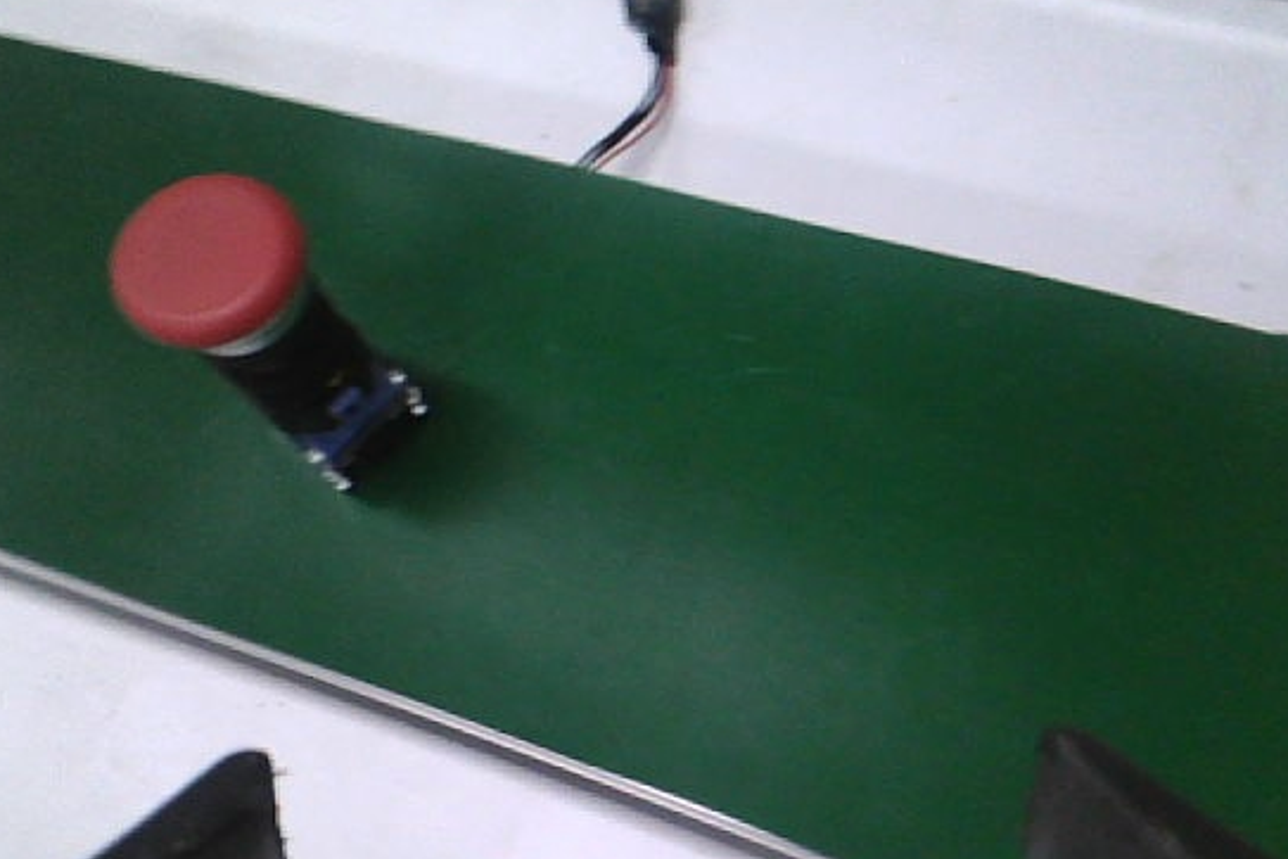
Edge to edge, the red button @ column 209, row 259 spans 36 mm.
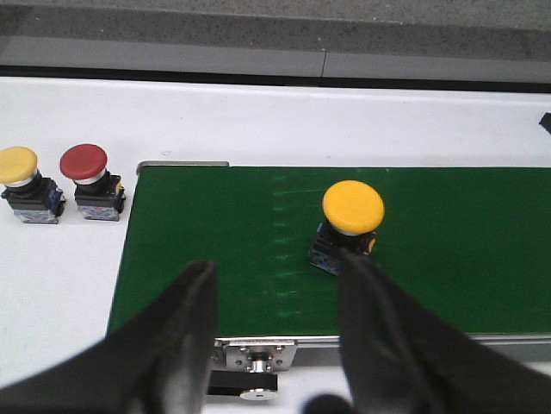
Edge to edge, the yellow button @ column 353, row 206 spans 39 mm.
